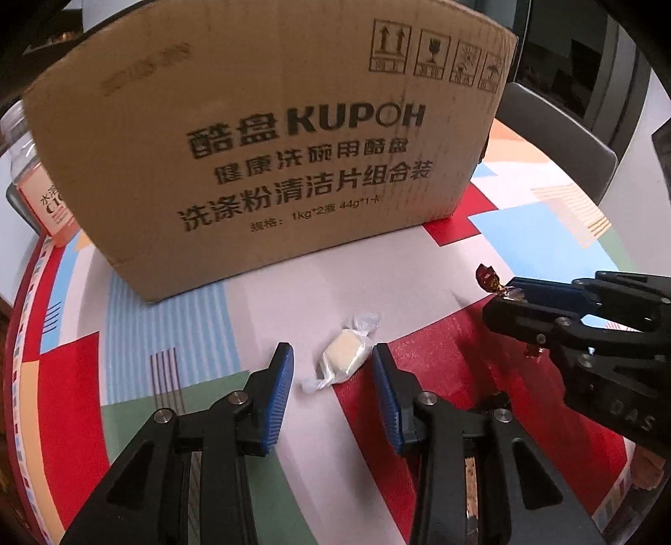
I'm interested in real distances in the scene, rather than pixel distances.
What is the Euclidean distance between the spot at pixel (x=337, y=122) and the spot at pixel (x=490, y=214)? 17.7 cm
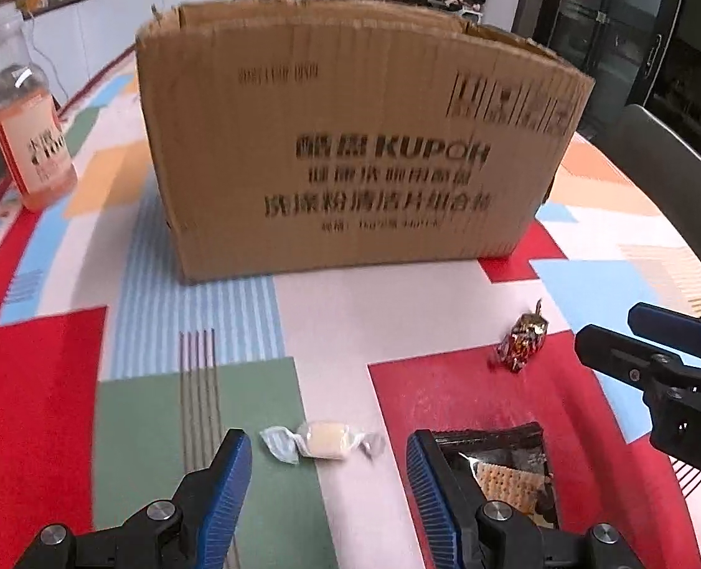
What is the Euclidean distance between the spot at pixel (x=609, y=462) and the spot at pixel (x=623, y=122)? 70.7 cm
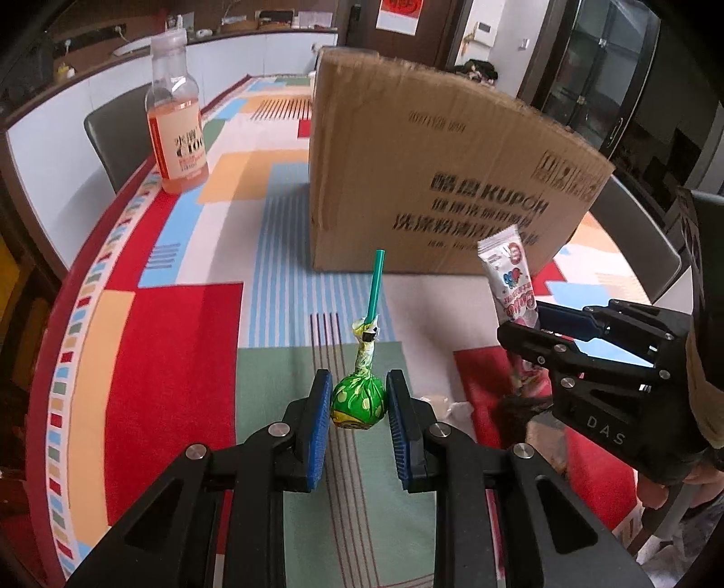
What is the Euclidean distance between the spot at pixel (x=501, y=286) and the spot at pixel (x=421, y=483)? 12.3 cm
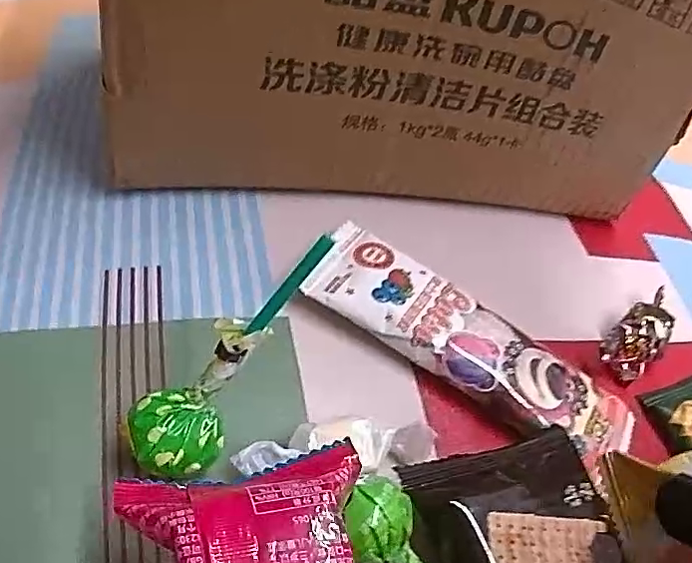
What is the Euclidean distance between the spot at pixel (x=468, y=549) and the spot at pixel (x=557, y=205)? 17.7 cm
